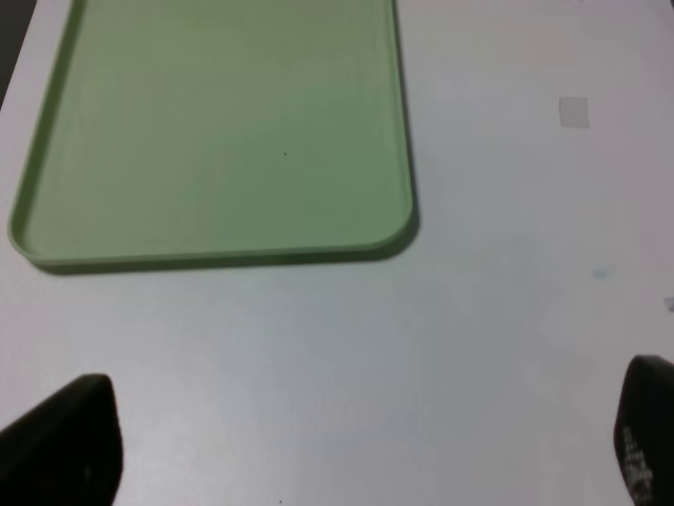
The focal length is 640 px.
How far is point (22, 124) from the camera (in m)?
0.501
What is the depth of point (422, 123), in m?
0.478
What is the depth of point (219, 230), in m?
0.433
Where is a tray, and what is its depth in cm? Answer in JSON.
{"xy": [209, 129], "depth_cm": 47.9}
